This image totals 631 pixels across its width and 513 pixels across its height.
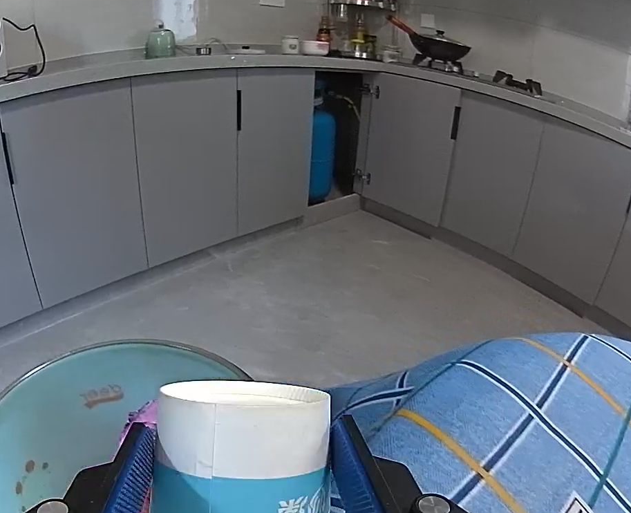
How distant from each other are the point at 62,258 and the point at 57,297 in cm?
13.3

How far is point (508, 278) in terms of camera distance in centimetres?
178.9

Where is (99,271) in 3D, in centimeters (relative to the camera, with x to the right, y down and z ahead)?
(-68.4, 3.3, 124.2)

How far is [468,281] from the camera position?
172.4 centimetres

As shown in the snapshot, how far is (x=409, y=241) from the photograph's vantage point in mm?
1996

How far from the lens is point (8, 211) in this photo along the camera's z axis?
3.068 ft

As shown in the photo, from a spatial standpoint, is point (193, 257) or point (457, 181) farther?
point (457, 181)

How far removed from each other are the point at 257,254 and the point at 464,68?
5.156 feet

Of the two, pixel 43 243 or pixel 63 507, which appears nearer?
pixel 63 507

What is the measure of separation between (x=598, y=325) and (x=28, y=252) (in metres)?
2.119

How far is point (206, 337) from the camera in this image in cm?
123.7

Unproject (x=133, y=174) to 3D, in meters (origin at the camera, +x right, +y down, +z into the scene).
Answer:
(-0.546, -0.266, 1.211)

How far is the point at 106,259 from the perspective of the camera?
1.246m

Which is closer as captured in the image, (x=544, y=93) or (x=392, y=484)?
(x=392, y=484)

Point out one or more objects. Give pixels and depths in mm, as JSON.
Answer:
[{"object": "blue plaid cloth", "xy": [589, 456], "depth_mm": 237}]

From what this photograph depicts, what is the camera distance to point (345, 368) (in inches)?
46.99

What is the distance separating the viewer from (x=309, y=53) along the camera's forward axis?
1.896m

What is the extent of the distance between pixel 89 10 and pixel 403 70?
53.67 inches
